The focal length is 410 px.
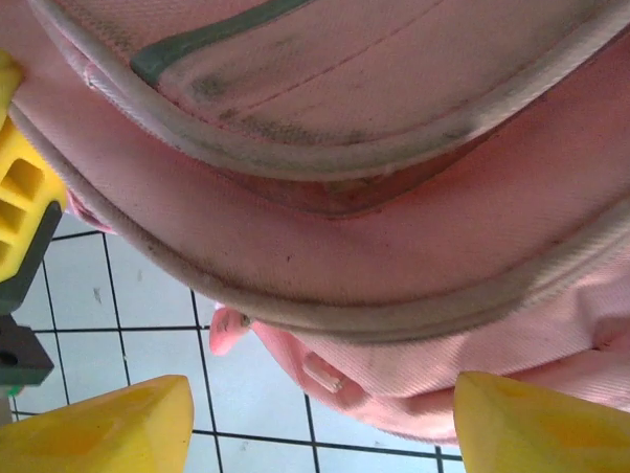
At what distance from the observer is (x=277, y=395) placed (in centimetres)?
34.4

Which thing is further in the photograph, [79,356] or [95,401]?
[79,356]

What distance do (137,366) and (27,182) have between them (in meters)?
0.332

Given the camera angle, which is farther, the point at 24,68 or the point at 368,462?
the point at 368,462

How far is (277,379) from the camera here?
0.342 meters

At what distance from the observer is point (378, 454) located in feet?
1.028

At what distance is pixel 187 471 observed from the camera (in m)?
0.393

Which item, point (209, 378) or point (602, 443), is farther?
point (209, 378)

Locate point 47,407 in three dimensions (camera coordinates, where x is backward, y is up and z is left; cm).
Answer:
(-46.9, -19.8, 31.0)

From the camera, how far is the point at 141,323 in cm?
39.8

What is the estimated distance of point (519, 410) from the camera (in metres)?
0.070

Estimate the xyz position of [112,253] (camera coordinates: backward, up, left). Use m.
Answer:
(-0.405, -0.017, 0.200)

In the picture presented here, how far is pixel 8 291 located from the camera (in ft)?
0.412

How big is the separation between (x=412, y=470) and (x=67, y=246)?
0.393m

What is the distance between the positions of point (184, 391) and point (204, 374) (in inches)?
12.13

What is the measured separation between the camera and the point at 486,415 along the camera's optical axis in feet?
0.252

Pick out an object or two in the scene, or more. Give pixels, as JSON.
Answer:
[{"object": "bag", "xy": [344, 198]}]

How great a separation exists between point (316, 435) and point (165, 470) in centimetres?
28.1
